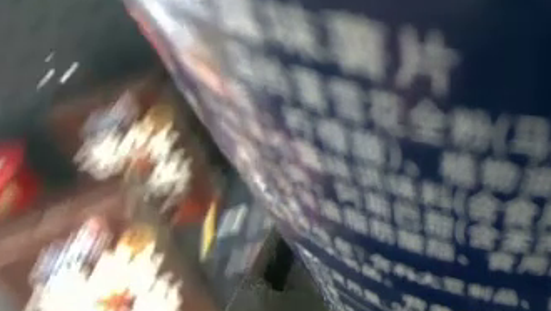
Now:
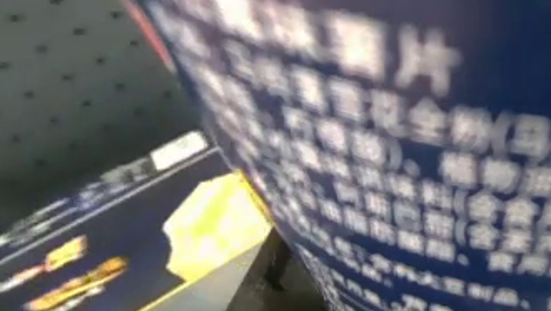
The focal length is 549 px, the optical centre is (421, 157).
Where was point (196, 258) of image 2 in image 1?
hidden
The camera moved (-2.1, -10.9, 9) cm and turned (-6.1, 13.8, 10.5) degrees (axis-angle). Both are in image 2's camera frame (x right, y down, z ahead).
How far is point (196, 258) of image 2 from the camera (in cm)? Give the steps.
Same point in image 1: hidden, so can't triangulate
Depth ≈ 35.8 cm
